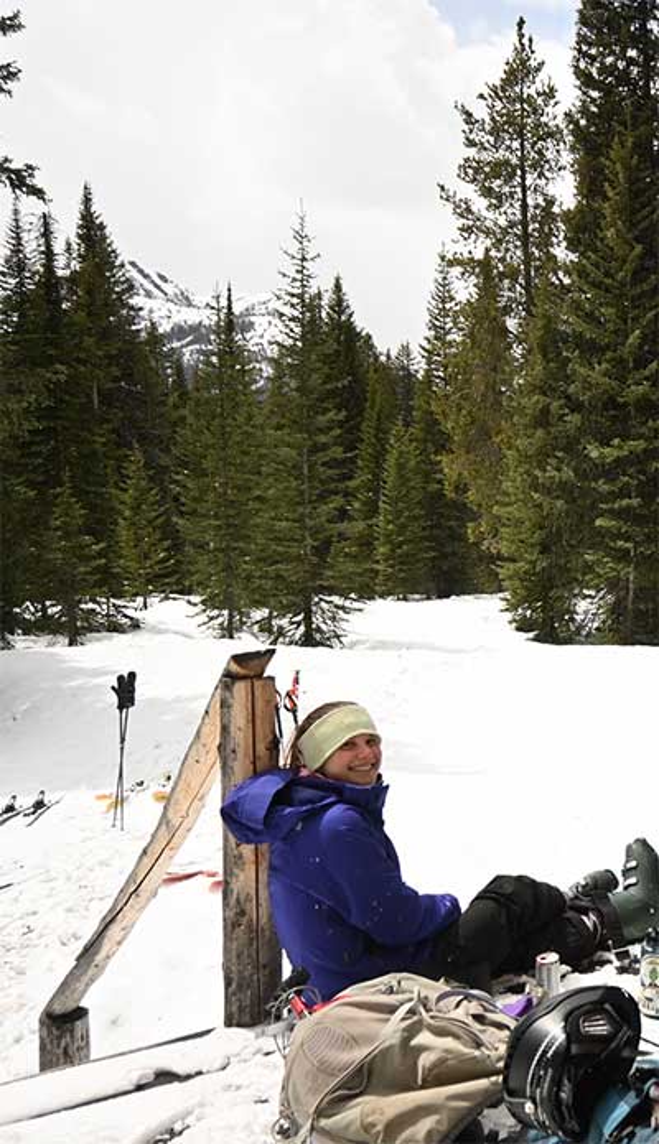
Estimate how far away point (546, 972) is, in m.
3.438
